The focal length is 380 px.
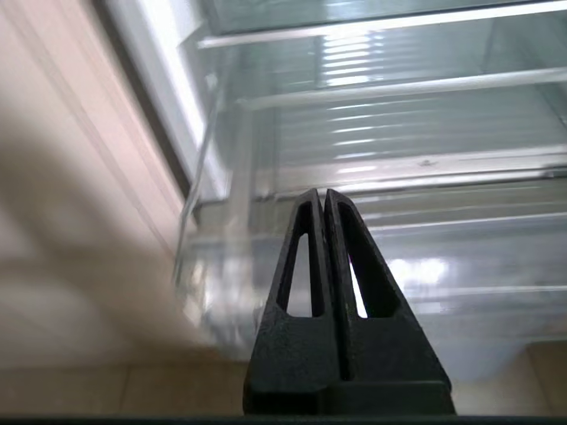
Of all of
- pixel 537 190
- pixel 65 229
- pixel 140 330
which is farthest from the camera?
pixel 140 330

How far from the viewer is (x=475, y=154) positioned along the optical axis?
0.47m

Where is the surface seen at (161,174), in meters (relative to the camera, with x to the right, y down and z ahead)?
(-0.169, -0.053, 0.531)

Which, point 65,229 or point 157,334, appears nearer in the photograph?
point 65,229

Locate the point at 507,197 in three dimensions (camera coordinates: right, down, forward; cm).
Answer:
(27.5, -1.9, 46.2)

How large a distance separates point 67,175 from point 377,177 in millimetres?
425

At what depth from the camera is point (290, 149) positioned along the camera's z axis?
50.6 cm

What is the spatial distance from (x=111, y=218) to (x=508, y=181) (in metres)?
0.57

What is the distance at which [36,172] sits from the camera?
527 mm

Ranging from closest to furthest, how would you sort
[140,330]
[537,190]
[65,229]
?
[537,190], [65,229], [140,330]

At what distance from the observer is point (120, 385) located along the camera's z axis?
46.96 inches

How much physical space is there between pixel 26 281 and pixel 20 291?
59 millimetres

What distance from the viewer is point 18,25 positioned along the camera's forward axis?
374 millimetres

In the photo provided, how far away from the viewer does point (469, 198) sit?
472 millimetres

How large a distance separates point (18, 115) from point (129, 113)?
0.431ft

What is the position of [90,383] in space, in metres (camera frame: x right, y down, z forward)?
(-0.609, 0.542, 1.206)

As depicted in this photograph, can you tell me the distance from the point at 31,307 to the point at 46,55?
26.89 inches

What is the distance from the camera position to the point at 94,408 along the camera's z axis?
1151mm

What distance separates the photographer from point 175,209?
0.59m

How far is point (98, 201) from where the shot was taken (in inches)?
22.72

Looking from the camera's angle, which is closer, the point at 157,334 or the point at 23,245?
the point at 23,245

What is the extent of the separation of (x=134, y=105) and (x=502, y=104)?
1.518 feet

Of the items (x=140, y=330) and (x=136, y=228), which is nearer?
(x=136, y=228)
